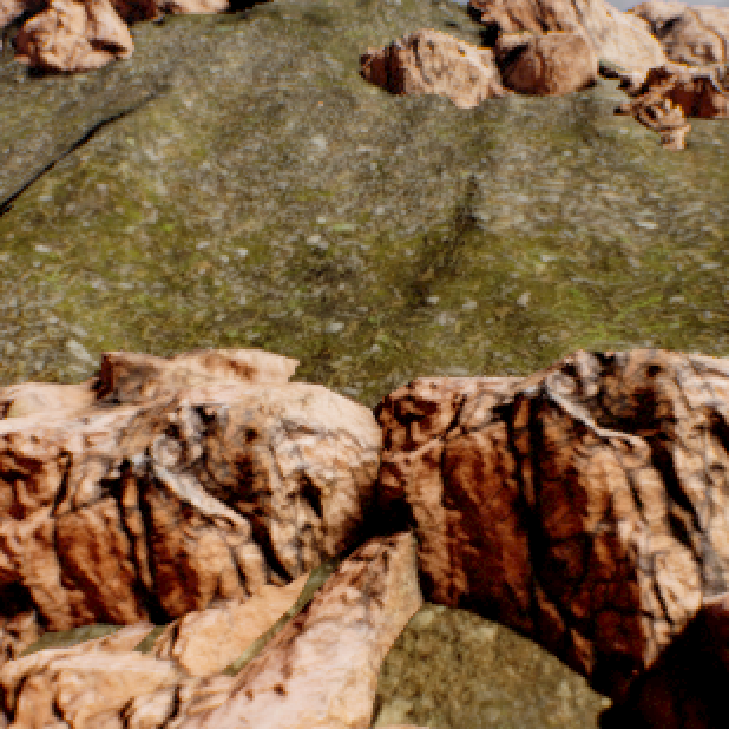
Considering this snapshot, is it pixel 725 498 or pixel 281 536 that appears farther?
pixel 281 536

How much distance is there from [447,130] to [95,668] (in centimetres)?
5989

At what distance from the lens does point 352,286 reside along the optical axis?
53.4 m

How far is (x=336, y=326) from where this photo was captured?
49.2 metres

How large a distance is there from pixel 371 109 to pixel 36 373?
46.8 meters

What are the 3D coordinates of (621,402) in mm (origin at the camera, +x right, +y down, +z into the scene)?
(9824, 1495, 28499)

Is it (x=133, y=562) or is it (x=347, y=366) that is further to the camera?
(x=347, y=366)

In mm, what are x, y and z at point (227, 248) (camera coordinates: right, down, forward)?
(-10739, -8934, 60922)

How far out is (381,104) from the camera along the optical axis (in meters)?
80.0

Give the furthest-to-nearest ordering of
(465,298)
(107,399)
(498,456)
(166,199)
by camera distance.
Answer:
(166,199)
(465,298)
(107,399)
(498,456)

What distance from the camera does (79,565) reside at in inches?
1180

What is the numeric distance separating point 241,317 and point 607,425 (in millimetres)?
30795

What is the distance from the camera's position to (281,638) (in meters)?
26.8

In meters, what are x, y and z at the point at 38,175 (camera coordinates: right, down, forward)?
(-29.47, -16.87, 71.09)

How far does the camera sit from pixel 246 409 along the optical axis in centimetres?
3175

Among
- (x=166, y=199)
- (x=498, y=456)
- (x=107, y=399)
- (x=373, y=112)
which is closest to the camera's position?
(x=498, y=456)

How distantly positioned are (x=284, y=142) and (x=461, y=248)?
1115 inches

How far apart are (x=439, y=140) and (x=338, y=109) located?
43.3 ft

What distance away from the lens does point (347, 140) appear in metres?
74.2

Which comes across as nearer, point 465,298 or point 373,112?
point 465,298

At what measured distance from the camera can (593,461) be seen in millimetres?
26522

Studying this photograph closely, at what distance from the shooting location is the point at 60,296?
5285cm

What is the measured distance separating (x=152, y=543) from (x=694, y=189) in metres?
49.6
